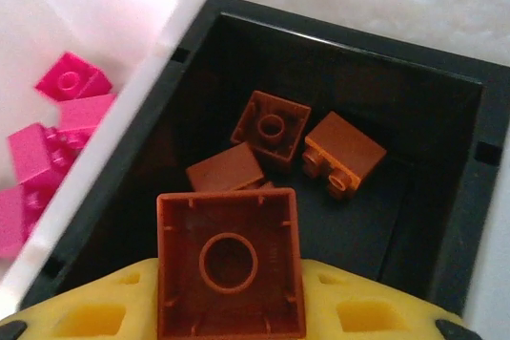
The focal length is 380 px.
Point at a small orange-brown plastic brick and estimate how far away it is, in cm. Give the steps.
Position in the image: (272, 123)
Endpoints: (240, 118), (299, 140)
Size in pixels = √((299 − 240)² + (140 − 118)²) = 63 px
Actual size ≈ 3.1 cm
Depth = focal length × actual size / size in pixels = 380 × 3.1 / 63 = 18.7 cm
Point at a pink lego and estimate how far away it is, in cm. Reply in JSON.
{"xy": [72, 78], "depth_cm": 22.8}
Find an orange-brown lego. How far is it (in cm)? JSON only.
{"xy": [234, 169], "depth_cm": 17.3}
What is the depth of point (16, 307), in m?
0.119
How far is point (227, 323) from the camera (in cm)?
8.1
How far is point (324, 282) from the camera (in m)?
0.081
